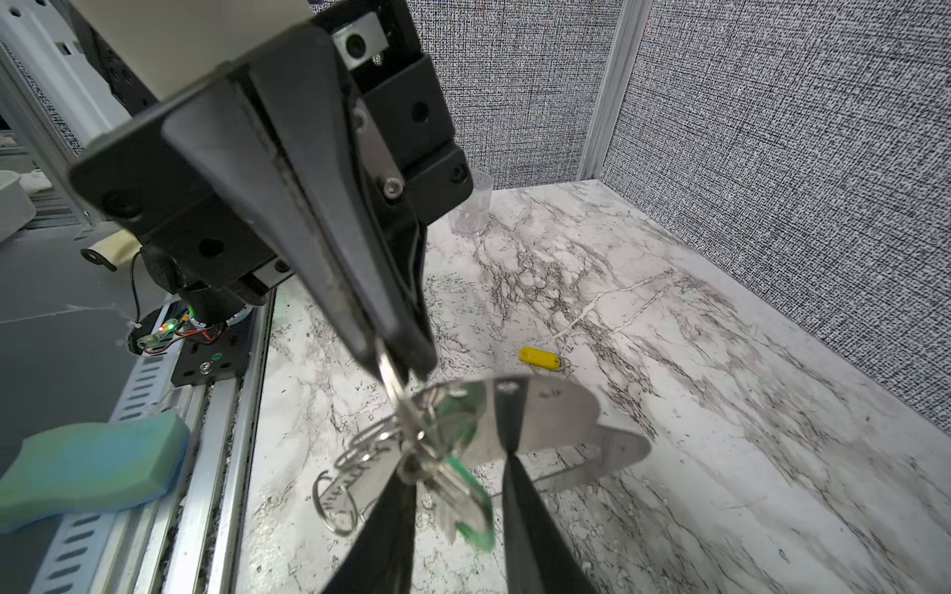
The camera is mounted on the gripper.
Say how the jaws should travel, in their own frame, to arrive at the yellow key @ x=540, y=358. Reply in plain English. It's 100 mm right, 169 mm down and 261 mm forward.
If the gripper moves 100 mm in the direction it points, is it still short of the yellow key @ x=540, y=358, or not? yes
